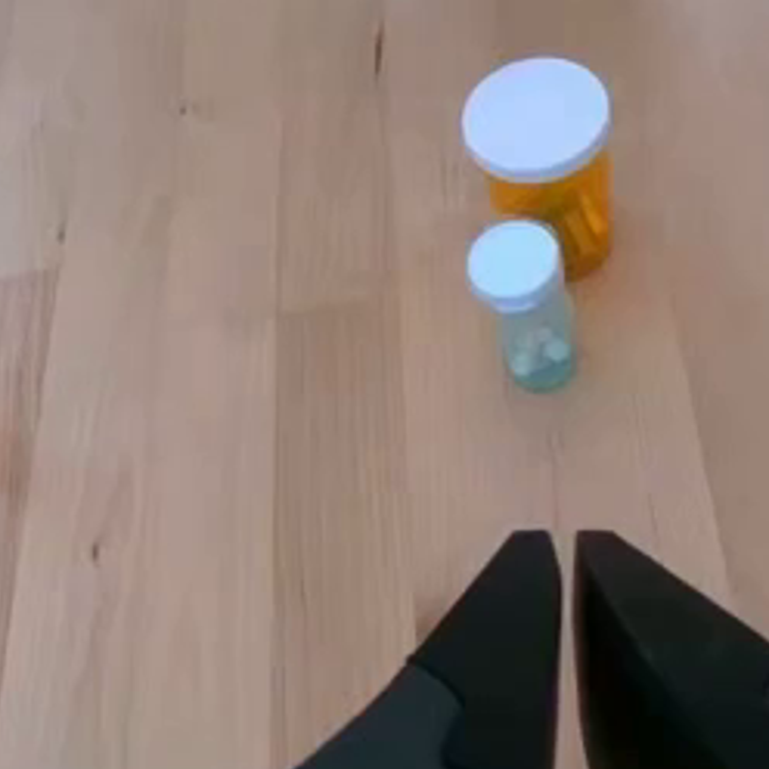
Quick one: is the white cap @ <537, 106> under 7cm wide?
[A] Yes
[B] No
A

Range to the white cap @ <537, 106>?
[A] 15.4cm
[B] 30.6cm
B

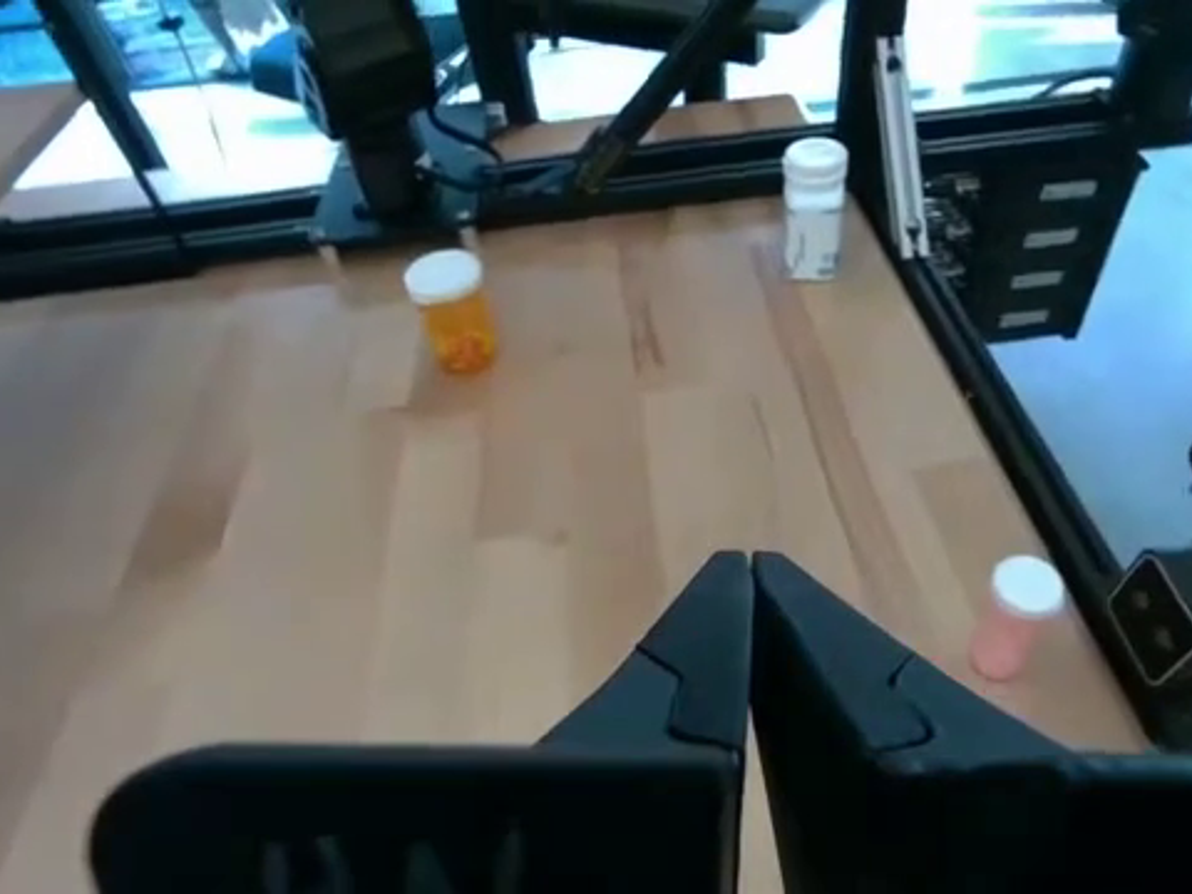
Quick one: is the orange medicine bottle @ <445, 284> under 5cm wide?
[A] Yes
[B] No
A

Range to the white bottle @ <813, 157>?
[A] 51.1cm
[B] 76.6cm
A

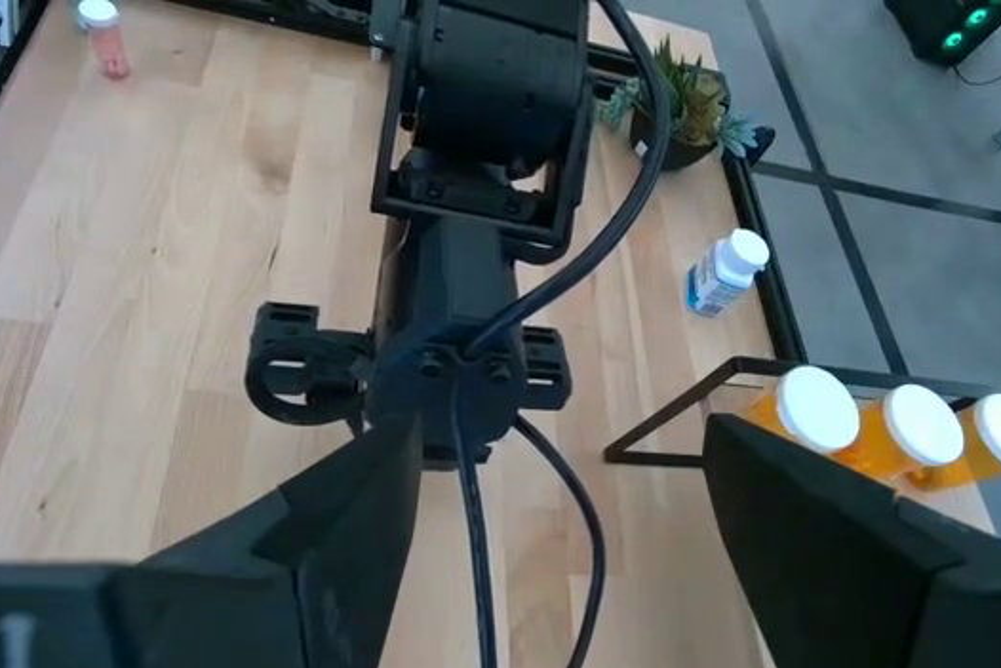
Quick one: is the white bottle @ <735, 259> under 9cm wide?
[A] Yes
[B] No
A

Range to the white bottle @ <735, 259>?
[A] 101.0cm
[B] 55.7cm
B

